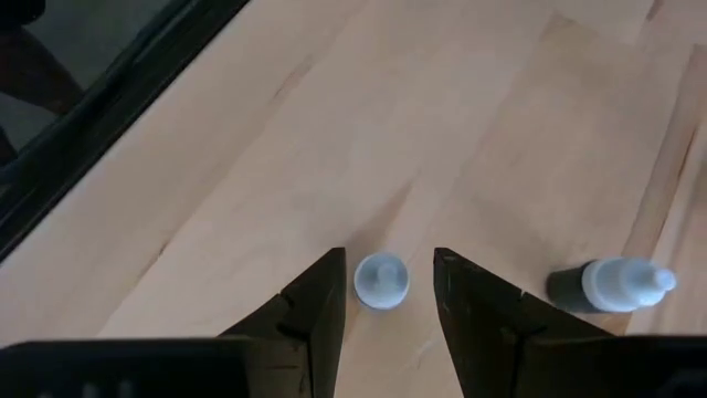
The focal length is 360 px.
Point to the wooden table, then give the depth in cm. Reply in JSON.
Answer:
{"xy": [464, 121], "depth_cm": 16.8}

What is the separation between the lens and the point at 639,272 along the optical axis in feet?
0.35

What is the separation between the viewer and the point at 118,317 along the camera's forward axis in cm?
13.7

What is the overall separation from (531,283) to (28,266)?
20.5 cm

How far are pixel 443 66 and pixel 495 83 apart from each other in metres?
0.03

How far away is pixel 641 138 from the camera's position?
0.17 metres

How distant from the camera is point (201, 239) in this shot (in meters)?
0.15

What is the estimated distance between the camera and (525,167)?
16.2 cm

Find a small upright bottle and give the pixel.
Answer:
(381, 279)

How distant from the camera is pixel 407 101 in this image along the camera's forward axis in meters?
0.17

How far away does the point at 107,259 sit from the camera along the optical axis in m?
0.14

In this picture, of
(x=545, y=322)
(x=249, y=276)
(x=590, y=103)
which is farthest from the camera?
(x=590, y=103)

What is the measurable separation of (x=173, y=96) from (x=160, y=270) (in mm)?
81

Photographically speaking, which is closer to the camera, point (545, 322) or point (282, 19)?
point (545, 322)

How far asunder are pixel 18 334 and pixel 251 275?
8.9cm

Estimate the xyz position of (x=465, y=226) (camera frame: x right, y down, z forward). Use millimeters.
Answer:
(45, 11, 153)

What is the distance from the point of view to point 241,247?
0.15m

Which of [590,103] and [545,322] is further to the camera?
[590,103]

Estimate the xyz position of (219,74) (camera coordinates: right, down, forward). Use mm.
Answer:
(-69, -60, 172)
